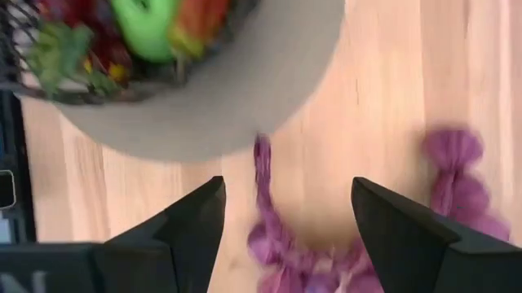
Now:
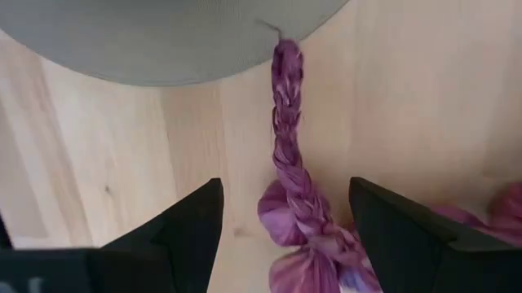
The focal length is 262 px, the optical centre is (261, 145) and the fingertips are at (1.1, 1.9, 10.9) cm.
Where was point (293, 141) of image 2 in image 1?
[268, 192]
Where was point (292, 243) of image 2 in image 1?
[271, 261]
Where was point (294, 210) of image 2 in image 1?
[271, 235]
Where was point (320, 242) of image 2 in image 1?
[289, 254]
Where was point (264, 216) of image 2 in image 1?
[252, 244]
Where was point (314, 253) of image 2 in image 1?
[286, 264]
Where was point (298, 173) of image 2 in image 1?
[274, 211]
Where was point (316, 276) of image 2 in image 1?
[288, 280]
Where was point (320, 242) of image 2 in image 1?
[288, 254]
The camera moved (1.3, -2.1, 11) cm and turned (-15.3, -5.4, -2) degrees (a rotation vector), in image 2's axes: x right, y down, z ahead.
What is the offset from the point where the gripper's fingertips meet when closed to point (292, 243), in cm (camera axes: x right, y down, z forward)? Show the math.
Same point in image 1: (271, 261)
Lens distortion: small
With the camera's turn undone = (271, 261) rotated by (15.3, 5.4, 2) degrees = (292, 186)
Parallax in y = 186 − 243 = -57 px
Pixels from centre = 186 − 145 = 41 px
Depth = (focal length × move down − pixels from centre × move ahead) ÷ parallax = (262 × (-2.1) − 41 × 11) ÷ (-57) = (-550.2 − 451) ÷ (-57) = -1001.2 ÷ (-57) = 17.6 cm
Right of the camera = (x − centre x) × depth ÷ focal length = (292 − 261) × 17.6 ÷ 262 = 2.1 cm
Down from the camera = (y − centre y) × depth ÷ focal length = (243 − 145) × 17.6 ÷ 262 = 6.6 cm
Offset = (right, down, depth) − fingertips = (2.1, 6.6, 17.6) − (1.1, 1.9, 10.9) = (1.0, 4.7, 6.7) cm
Would the fingertips close on that exact spot? no
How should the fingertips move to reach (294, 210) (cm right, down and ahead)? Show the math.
Same point in image 1: (271, 235)
Lens distortion: small
With the camera's turn undone = (271, 235) rotated by (15.3, 5.4, 2) degrees = (293, 163)
Parallax in y = 163 − 210 = -47 px
Pixels from centre = 163 − 145 = 18 px
Depth = (focal length × move down − pixels from centre × move ahead) ÷ parallax = (262 × (-2.1) − 18 × 11) ÷ (-47) = (-550.2 − 198) ÷ (-47) = -748.2 ÷ (-47) = 15.9 cm
Right of the camera = (x − centre x) × depth ÷ focal length = (294 − 261) × 15.9 ÷ 262 = 2.0 cm
Down from the camera = (y − centre y) × depth ÷ focal length = (210 − 145) × 15.9 ÷ 262 = 3.9 cm
Offset = (right, down, depth) − fingertips = (2.0, 3.9, 15.9) − (1.1, 1.9, 10.9) = (0.9, 2.0, 5.0) cm
Would the fingertips close on that exact spot? no
